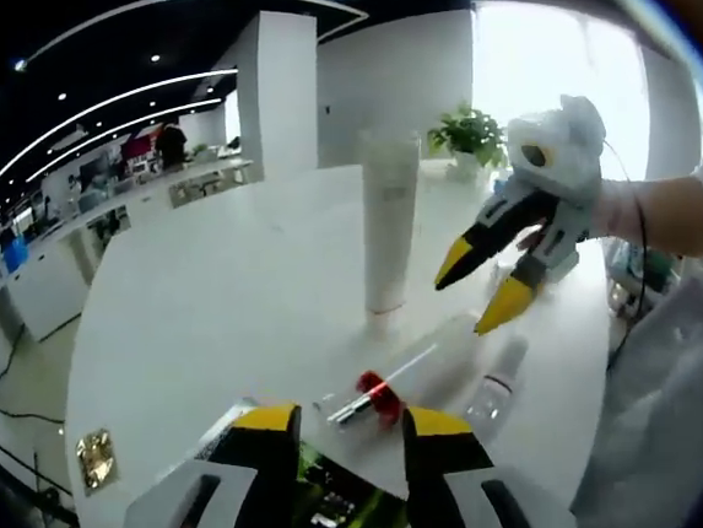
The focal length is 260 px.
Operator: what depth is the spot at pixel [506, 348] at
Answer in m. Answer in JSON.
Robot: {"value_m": 0.23}
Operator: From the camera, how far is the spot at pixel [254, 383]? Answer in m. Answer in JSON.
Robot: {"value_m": 0.20}
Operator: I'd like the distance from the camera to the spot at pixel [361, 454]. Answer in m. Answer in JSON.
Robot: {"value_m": 0.15}
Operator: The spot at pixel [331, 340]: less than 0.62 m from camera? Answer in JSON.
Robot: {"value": true}
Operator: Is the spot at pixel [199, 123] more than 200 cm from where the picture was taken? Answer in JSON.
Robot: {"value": true}
